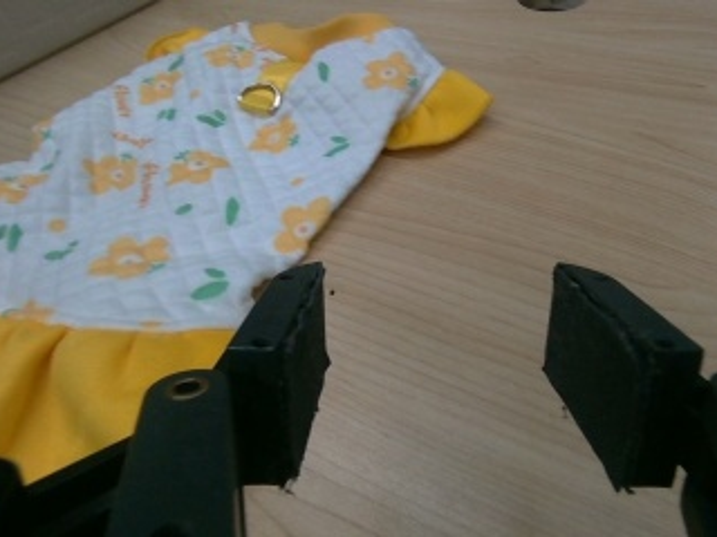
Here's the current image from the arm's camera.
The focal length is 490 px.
As for point [588, 312] and point [480, 137], the farther away is point [480, 137].
Point [131, 365] lies at roughly 16.8 centimetres from the camera.
Straight-line distance, point [480, 137] to point [482, 245]: 7.7 centimetres.
From the camera's viewpoint, the closer of point [149, 148] and point [283, 455] is point [283, 455].
